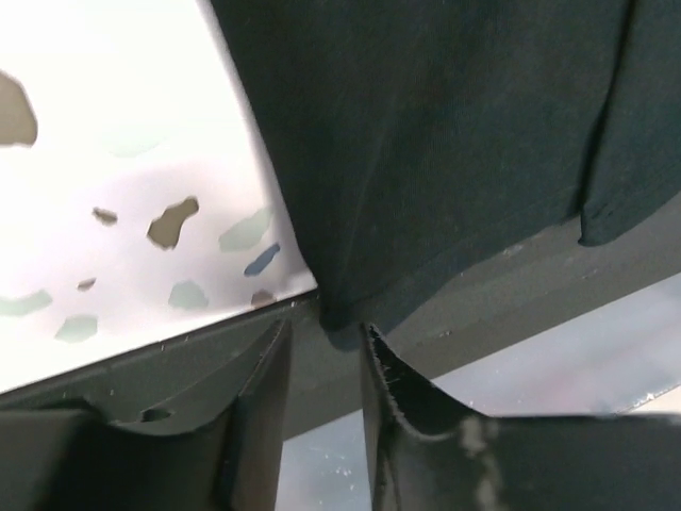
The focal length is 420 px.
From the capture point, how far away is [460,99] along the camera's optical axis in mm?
127

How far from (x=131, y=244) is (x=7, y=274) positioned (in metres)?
0.031

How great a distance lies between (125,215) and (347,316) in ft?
0.280

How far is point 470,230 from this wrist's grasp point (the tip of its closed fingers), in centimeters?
7.0

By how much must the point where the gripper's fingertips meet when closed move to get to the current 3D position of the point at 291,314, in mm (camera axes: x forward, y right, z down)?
(20, -15, -2)

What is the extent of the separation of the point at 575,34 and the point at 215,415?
0.146 m

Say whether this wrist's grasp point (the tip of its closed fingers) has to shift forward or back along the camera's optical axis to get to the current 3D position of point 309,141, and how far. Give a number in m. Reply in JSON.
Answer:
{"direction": "back", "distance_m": 0.037}

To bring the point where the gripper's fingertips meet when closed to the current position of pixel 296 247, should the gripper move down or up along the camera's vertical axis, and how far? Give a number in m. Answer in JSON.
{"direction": "up", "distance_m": 0.028}

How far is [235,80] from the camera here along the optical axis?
101mm

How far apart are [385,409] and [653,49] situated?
0.157 m

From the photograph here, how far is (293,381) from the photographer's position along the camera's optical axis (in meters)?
0.197

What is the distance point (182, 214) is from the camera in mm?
120

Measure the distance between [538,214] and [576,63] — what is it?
0.214 ft

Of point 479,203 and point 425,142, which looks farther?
point 479,203

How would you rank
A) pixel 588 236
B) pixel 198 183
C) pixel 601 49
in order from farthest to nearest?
pixel 588 236 > pixel 601 49 > pixel 198 183

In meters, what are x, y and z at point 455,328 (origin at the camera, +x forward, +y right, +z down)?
(0.227, 0.059, 0.038)

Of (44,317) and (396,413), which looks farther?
(44,317)

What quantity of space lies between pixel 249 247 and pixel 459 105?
0.081 m

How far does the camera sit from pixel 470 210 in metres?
0.159

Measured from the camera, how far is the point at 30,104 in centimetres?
8.7

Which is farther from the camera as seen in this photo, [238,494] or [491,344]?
[491,344]

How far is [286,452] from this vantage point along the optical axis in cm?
25.1

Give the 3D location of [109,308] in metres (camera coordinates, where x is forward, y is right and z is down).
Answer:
(0.131, -0.076, 0.016)

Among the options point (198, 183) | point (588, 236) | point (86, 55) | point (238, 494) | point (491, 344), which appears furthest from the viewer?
point (491, 344)

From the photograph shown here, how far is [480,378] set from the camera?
0.976ft

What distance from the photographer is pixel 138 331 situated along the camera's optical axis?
0.143 metres

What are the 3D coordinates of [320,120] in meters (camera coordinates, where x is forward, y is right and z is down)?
(0.108, -0.007, -0.036)
